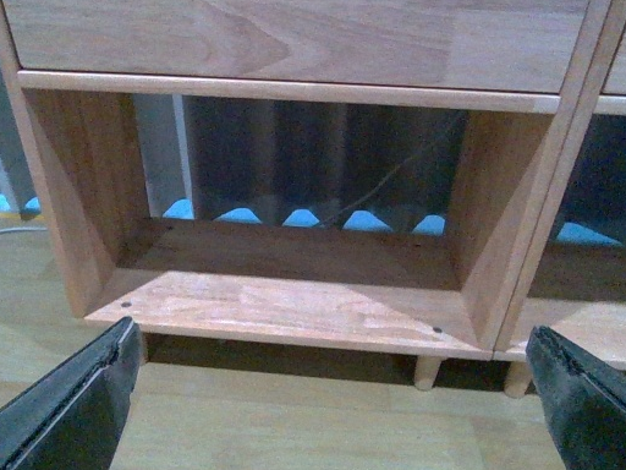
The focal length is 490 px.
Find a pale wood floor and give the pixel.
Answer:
(301, 452)

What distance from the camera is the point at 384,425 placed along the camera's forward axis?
707mm

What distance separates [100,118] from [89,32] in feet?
0.743

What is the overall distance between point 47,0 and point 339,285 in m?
0.539

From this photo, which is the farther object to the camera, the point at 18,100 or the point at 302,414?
the point at 302,414

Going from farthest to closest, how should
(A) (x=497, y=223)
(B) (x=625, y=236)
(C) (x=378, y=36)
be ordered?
1. (B) (x=625, y=236)
2. (A) (x=497, y=223)
3. (C) (x=378, y=36)

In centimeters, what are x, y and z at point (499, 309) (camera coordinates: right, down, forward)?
(23.9, 9.5, 63.8)

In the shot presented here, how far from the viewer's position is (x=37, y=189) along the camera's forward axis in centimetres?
57.2

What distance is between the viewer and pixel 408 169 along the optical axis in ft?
2.922

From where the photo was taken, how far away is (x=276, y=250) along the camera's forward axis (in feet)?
2.798

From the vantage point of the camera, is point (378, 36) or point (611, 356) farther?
point (611, 356)

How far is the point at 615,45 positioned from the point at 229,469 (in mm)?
644

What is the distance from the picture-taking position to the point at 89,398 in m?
0.078

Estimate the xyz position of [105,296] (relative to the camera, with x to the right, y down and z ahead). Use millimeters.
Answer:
(-318, 95, 731)

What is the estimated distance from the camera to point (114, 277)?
2.520ft

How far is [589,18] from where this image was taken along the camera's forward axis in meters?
0.444

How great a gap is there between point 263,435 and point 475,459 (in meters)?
0.292

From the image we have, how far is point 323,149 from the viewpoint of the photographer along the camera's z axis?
881 mm
